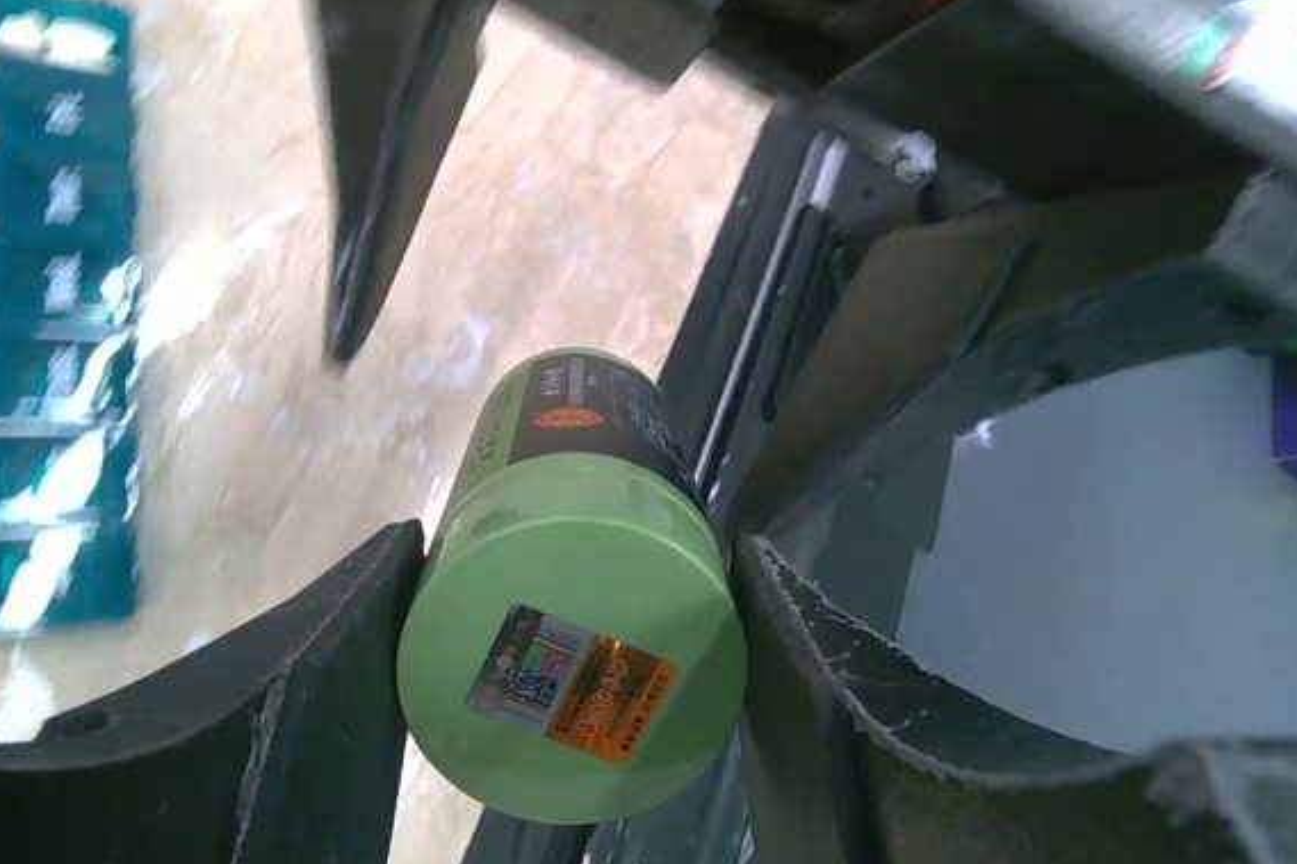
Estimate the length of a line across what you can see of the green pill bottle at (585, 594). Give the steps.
Actual size ~ 4.7 cm
Opposite edges: (433, 542), (743, 648)
Size in the image = sqrt((743 - 433)**2 + (648 - 542)**2) = 328 px
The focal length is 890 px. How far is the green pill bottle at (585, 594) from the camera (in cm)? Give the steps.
Depth = focal length * actual size / size in the image = 890 * 4.7 / 328 = 12.8 cm
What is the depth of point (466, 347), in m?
0.345
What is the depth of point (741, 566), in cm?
13.2
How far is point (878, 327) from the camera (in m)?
0.173
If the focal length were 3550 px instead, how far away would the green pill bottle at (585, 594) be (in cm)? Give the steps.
Depth = focal length * actual size / size in the image = 3550 * 4.7 / 328 = 50.9 cm
